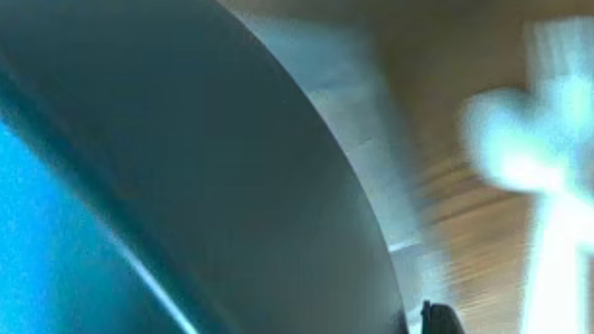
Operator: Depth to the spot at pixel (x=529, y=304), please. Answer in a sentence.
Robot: From where the picture was taken, the spot at pixel (x=529, y=304) is about 27.5 centimeters away.
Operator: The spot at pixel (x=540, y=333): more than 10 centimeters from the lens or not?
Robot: yes
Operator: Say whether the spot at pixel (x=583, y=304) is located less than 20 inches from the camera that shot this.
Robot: yes
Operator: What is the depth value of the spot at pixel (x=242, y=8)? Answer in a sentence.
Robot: The distance between the lens and the spot at pixel (x=242, y=8) is 45.6 centimeters.
